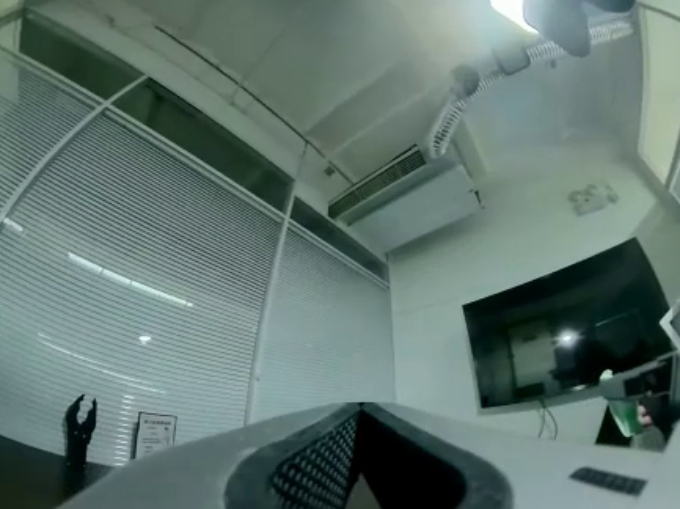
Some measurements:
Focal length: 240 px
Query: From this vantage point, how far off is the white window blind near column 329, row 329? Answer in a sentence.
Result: It's roughly 156.3 centimetres from the lens.
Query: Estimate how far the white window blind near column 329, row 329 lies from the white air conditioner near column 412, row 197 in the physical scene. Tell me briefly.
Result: Straight line: 121.0 centimetres.
